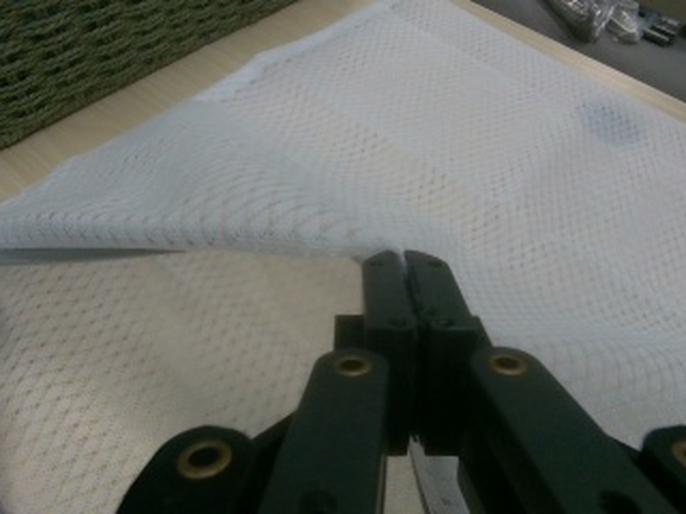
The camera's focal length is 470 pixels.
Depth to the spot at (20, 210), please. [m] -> ~0.225 meters.
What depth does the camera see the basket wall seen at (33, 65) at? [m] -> ~0.249 meters.
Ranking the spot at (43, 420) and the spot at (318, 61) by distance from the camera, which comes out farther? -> The spot at (318, 61).
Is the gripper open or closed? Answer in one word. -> Closed
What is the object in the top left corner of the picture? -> It is a woven basket or similar woven item.
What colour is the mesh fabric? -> White
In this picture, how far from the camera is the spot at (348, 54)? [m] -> ~0.336 meters.
